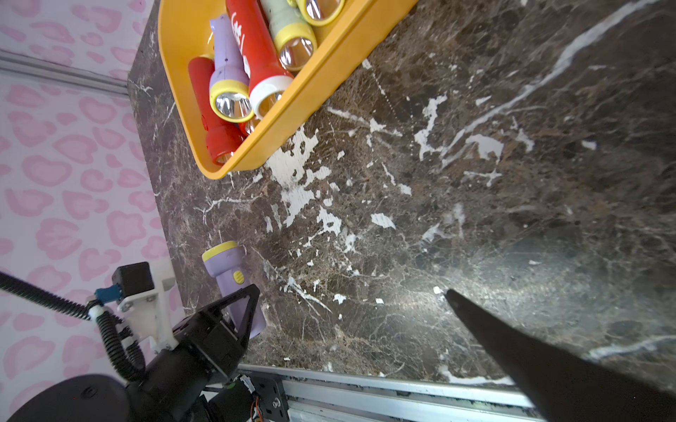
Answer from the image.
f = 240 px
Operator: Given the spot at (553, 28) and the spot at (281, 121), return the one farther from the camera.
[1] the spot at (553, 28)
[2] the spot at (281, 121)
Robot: [2] the spot at (281, 121)
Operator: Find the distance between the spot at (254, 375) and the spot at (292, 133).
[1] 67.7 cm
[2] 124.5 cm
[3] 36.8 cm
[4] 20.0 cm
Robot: [3] 36.8 cm
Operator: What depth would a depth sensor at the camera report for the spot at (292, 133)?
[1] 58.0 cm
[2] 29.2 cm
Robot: [2] 29.2 cm
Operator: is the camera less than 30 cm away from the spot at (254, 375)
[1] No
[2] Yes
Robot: [1] No
